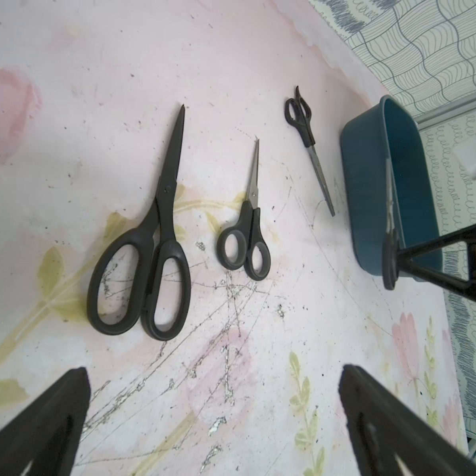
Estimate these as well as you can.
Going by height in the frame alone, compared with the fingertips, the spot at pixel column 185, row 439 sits lower.
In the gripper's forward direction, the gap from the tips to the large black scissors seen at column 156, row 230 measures 11.4 centimetres.
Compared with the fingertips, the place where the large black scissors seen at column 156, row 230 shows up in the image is higher.
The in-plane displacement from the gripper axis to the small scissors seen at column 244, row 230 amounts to 2.8 centimetres to the right and 2.1 centimetres down.
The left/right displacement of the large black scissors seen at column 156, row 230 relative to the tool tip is 4.3 centimetres to the left.
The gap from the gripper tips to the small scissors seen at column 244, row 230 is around 15.9 centimetres.
